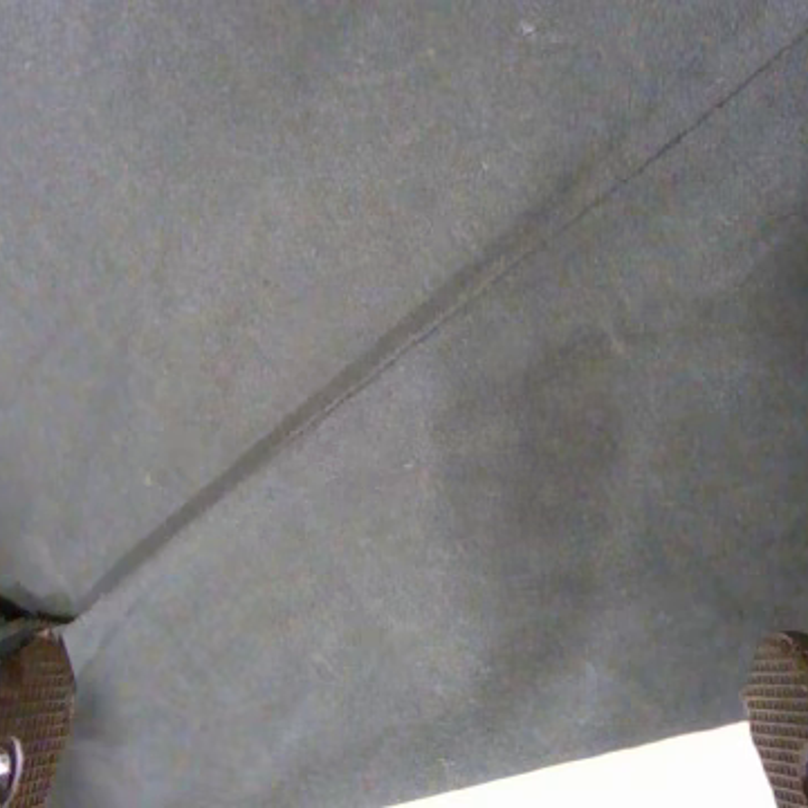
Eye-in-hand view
### How far off are the gripper fingertips from the dark fabric at pixel (463, 357)?
[1] 9 centimeters [2] 14 centimeters [3] 21 centimeters
1

